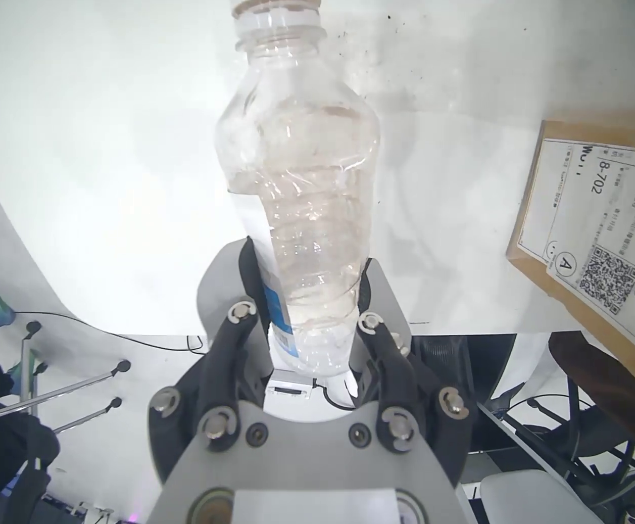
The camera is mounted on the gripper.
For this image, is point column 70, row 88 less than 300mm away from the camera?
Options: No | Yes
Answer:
Yes
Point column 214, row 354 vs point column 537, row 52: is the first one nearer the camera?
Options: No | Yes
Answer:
Yes
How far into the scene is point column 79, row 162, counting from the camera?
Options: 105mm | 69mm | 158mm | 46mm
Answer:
158mm
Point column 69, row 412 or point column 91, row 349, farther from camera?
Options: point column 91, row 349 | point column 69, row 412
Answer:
point column 69, row 412
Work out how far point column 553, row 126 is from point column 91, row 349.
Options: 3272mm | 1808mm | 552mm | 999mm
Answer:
1808mm
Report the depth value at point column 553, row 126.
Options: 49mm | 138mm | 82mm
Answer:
138mm
